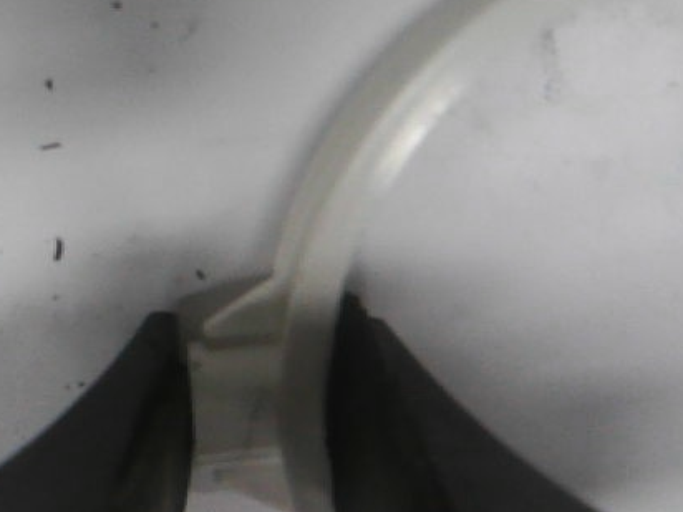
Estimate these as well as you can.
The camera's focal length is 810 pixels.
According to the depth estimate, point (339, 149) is 11.9 cm from the camera.
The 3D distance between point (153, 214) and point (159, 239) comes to 0.4 cm.
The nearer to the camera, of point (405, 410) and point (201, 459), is point (405, 410).
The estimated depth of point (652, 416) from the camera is 14.5 cm.
